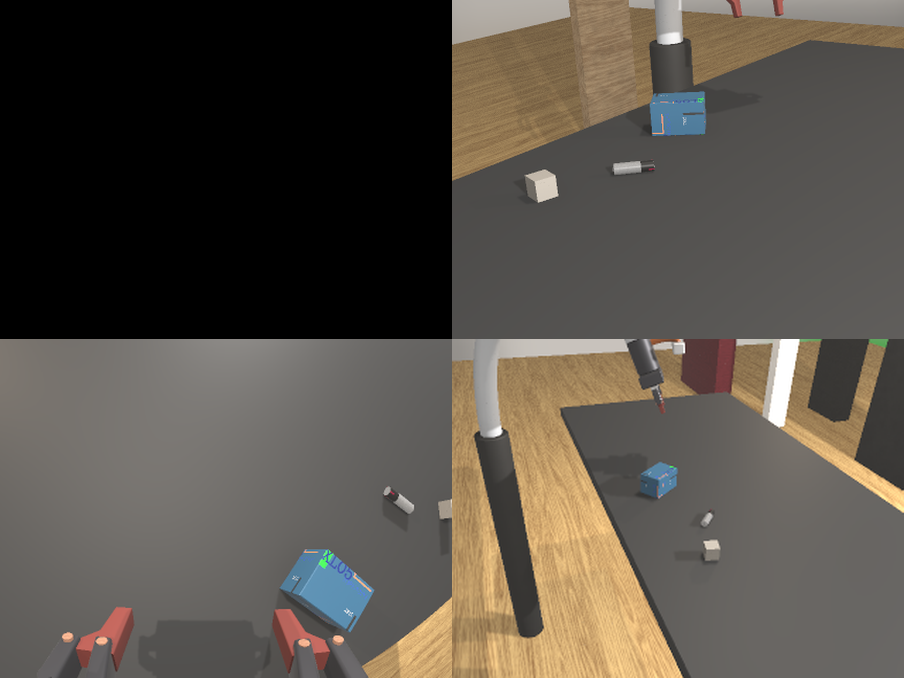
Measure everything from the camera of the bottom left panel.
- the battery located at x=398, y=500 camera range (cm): 31.3
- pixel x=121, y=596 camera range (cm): 24.8
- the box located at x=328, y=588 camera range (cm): 23.8
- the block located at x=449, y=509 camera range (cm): 32.5
